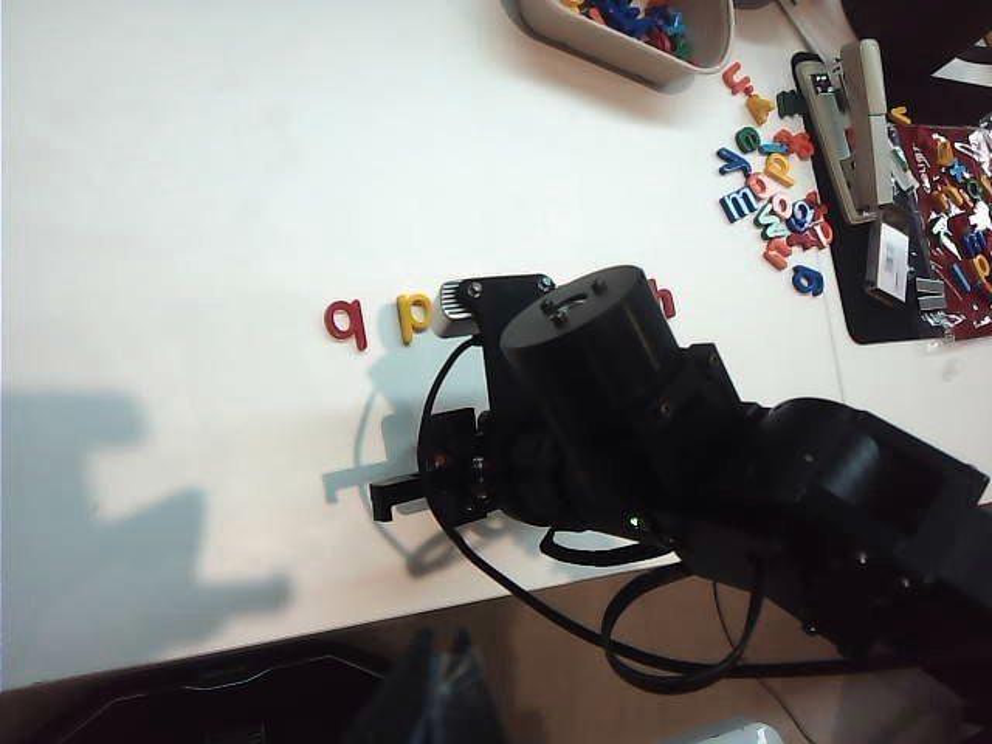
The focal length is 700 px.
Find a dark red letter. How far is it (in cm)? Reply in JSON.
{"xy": [346, 321], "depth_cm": 44.2}
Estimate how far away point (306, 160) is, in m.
0.45
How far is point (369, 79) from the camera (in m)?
0.48
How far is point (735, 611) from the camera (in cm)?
144.9
